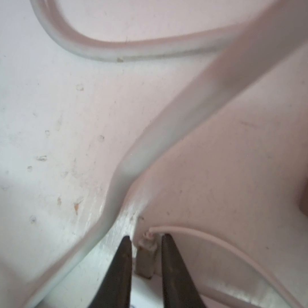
TCP centering move for the small charging plug at pixel x=146, y=257:
2 mm to the left / 8 mm down
TCP centering move for the thin white lead at pixel x=212, y=236:
30 mm to the right / 8 mm up
